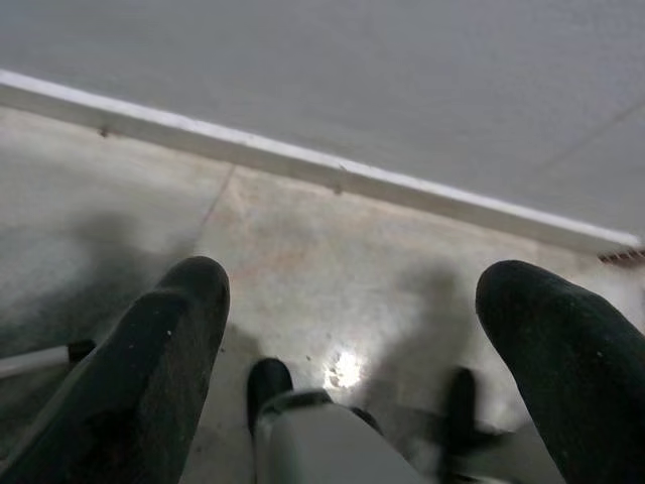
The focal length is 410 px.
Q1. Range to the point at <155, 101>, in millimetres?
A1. Close to 555 millimetres.

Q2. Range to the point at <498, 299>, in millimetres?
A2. Close to 94 millimetres.

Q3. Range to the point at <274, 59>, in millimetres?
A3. Close to 421 millimetres.

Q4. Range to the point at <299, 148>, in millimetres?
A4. Close to 606 millimetres.

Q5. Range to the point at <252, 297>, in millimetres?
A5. Close to 643 millimetres.

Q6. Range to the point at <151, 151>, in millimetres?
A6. Close to 658 millimetres.

